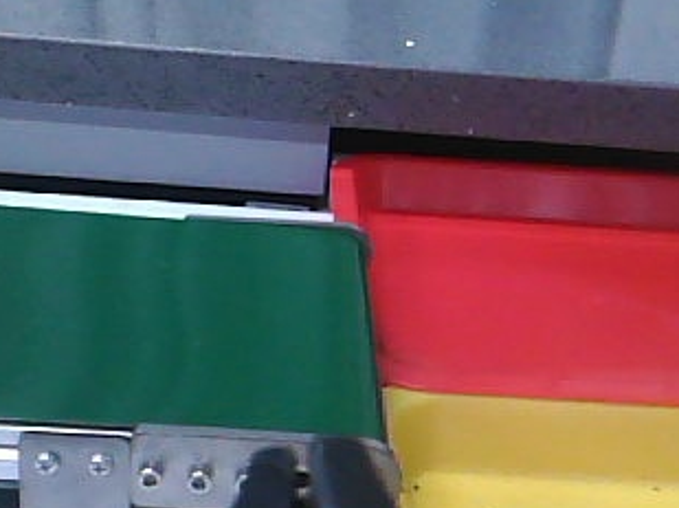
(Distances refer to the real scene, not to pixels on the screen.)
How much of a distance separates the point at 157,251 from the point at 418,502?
0.459 ft

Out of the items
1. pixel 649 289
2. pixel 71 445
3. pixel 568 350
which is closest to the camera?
pixel 71 445

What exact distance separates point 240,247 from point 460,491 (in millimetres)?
128

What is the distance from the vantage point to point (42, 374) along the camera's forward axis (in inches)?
13.50

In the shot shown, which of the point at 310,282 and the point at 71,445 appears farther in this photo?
the point at 310,282

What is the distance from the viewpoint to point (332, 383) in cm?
35.3

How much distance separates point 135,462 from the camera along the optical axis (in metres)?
0.32

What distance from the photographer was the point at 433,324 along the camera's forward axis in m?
0.53

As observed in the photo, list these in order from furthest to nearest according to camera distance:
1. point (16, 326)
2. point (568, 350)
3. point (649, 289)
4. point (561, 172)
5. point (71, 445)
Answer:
point (561, 172) → point (649, 289) → point (568, 350) → point (16, 326) → point (71, 445)

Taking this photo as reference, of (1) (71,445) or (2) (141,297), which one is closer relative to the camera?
(1) (71,445)

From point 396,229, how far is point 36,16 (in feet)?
0.82

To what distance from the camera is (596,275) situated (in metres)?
0.59

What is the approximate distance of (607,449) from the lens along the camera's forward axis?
428mm

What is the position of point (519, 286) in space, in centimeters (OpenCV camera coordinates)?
(9.5, 1.7, 57.5)

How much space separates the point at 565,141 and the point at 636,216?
6.8 cm

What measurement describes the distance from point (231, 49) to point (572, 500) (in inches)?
12.49

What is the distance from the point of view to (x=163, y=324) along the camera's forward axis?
37.8cm

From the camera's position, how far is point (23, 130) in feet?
2.06

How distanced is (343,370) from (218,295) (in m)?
0.07

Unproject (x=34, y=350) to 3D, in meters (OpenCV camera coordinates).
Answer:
(-0.101, 0.032, 0.354)

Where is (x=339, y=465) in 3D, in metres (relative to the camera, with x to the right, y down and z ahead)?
(0.000, 0.021, 0.109)

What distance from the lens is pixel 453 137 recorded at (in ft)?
2.11

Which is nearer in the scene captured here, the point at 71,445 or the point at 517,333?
the point at 71,445
